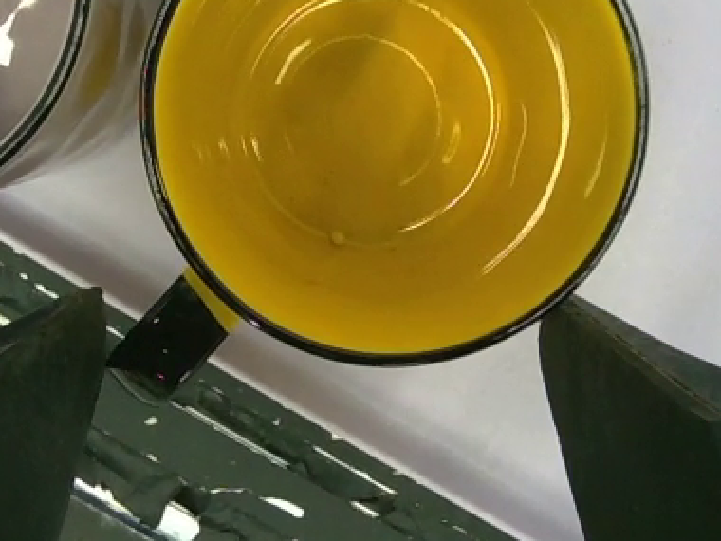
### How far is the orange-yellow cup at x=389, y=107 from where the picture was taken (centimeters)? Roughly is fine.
17

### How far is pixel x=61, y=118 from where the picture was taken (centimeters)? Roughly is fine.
13

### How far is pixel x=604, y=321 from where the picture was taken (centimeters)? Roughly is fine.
12

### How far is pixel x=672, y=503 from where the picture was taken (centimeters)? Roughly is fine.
10

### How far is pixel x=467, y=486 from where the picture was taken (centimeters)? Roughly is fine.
23

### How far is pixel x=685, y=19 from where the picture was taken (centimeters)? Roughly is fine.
21

